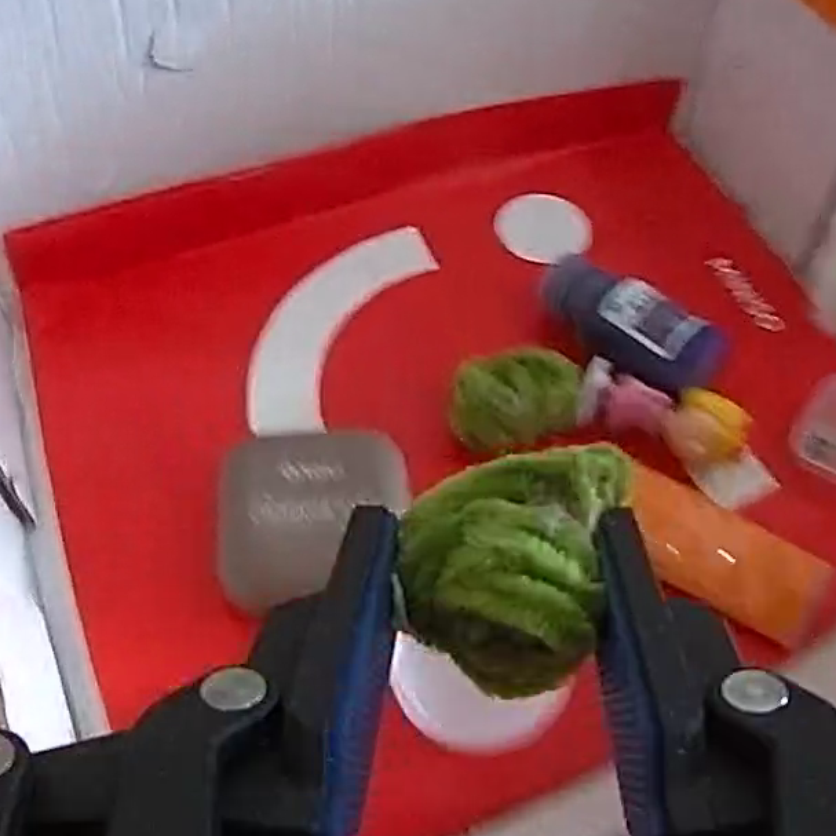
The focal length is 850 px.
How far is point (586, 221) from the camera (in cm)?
30.1
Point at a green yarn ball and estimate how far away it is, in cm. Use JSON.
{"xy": [502, 584], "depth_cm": 10.0}
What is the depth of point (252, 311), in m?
0.257
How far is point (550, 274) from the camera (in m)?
0.259
